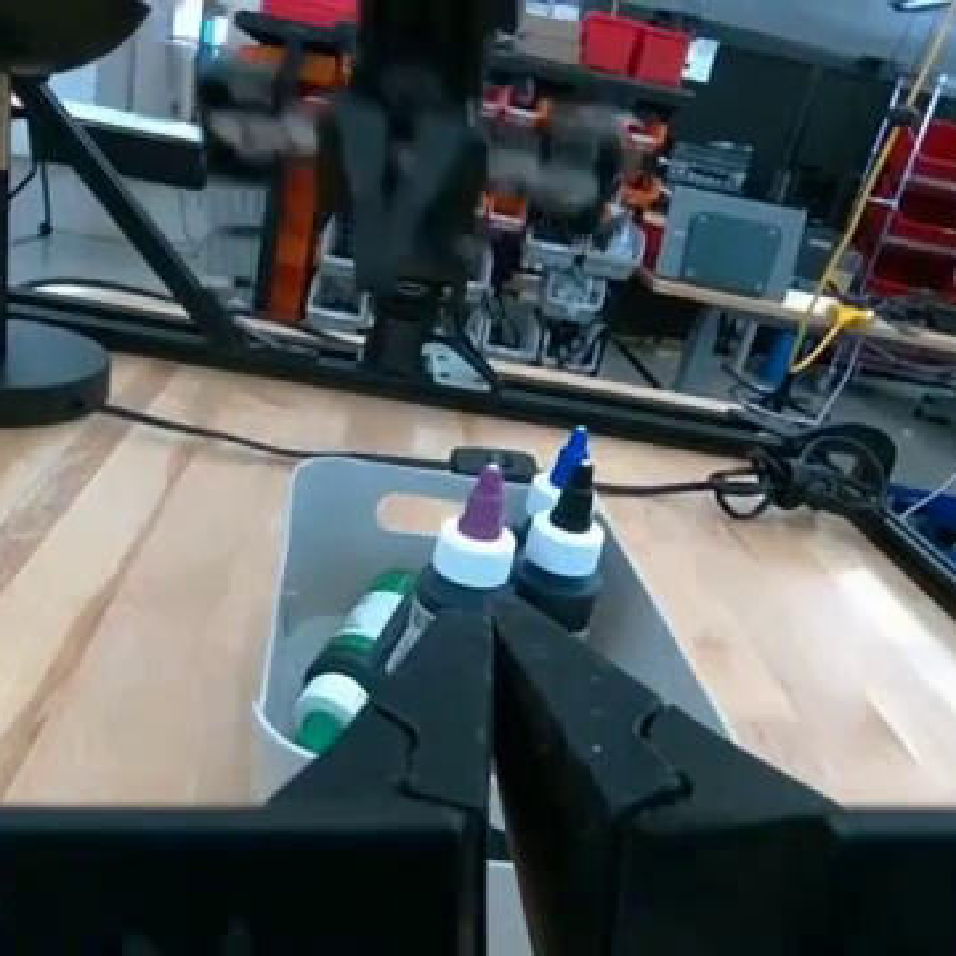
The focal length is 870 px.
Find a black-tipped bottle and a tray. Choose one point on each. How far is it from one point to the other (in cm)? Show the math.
Black-tipped bottle: at (553, 574), depth ≈ 31.6 cm
Tray: at (341, 545), depth ≈ 39.3 cm
Gap across the image ≈ 8.3 cm
Depth gap = 39.3 - 31.6 = 7.7 cm
Distance = √(gap across the image² + depth gap²) = √(8.3² + 7.7²) = 11.3 cm
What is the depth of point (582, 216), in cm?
37.4
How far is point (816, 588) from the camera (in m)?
0.54
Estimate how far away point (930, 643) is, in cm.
50.2
